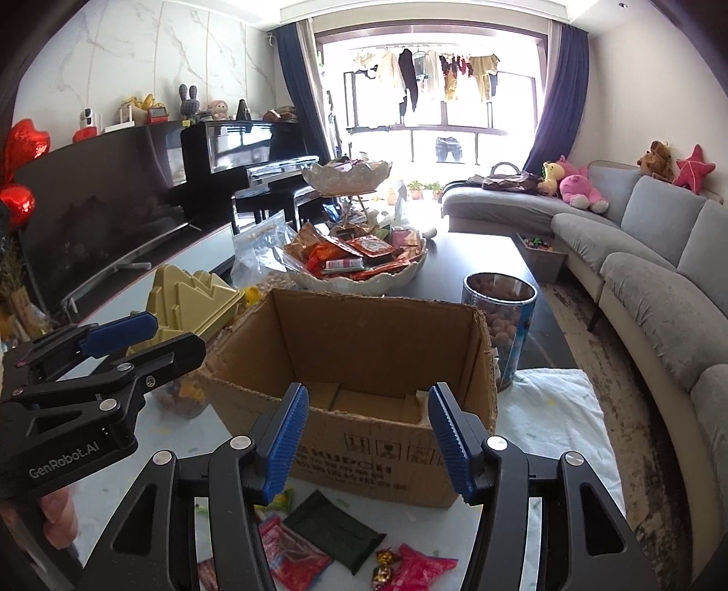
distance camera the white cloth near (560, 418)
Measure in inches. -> I'd estimate 11.4 in.
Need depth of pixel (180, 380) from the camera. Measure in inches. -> Pixel (180, 380) sits about 12.3 in away.
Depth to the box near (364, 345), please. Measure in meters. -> That's 0.318 m.
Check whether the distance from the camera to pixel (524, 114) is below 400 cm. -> yes
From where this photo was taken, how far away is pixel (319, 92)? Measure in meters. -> 2.032 m from the camera.
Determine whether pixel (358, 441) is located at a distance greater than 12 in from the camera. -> no
